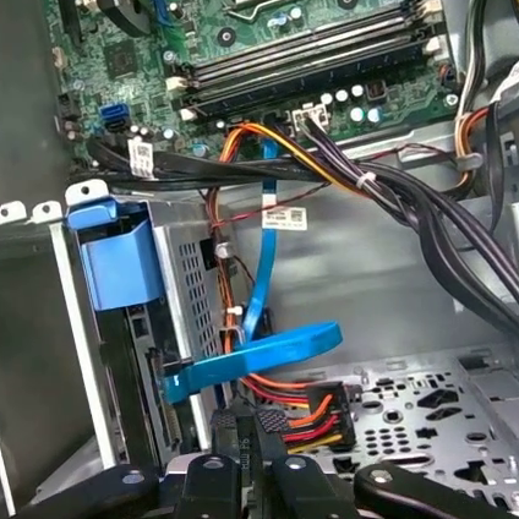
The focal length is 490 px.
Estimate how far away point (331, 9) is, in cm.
28.8
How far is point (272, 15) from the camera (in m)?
0.296
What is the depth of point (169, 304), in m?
0.187
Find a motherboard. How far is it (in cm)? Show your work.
Location: (184, 42)
Endpoints: (53, 51), (449, 51)
Apparent size = 449 - 53 = 396 px
True size: about 25.0 cm
Depth = focal length * true size / apparent size = 490 * 25.0 / 396 = 30.9 cm
